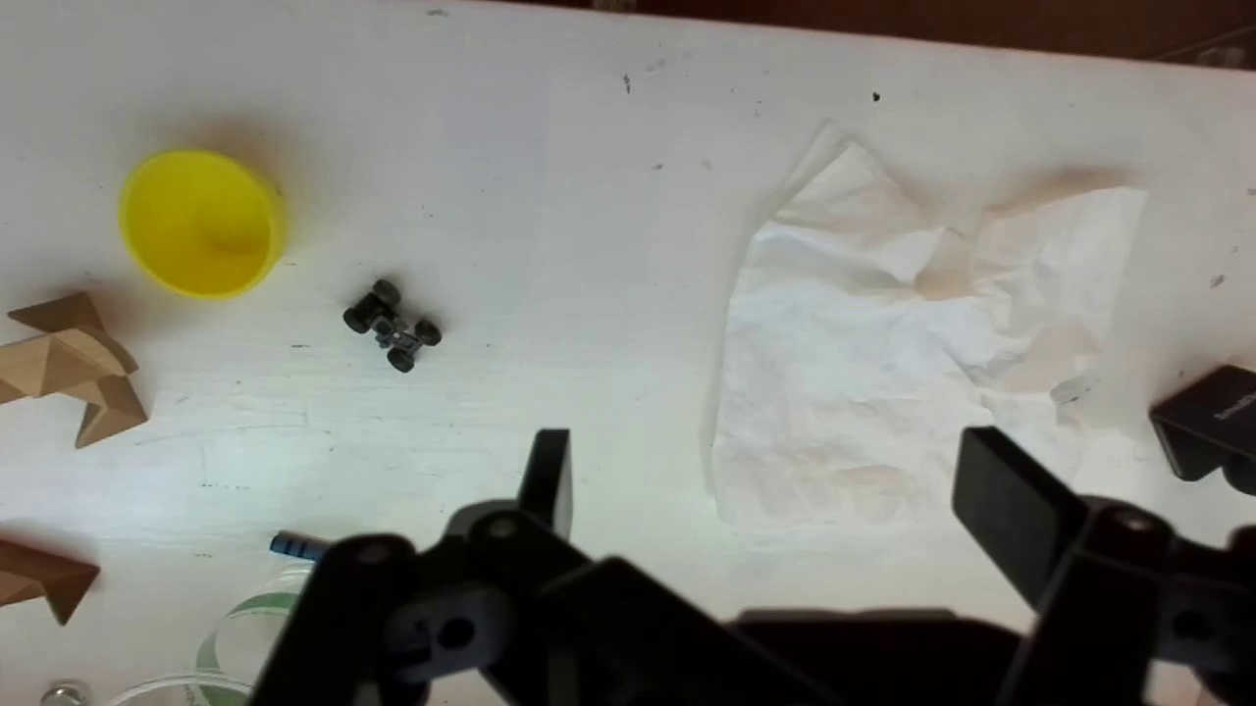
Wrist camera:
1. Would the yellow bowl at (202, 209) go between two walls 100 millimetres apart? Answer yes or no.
Yes.
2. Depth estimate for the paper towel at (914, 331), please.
364 millimetres.
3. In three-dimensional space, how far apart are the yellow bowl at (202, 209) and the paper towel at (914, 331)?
333 millimetres.
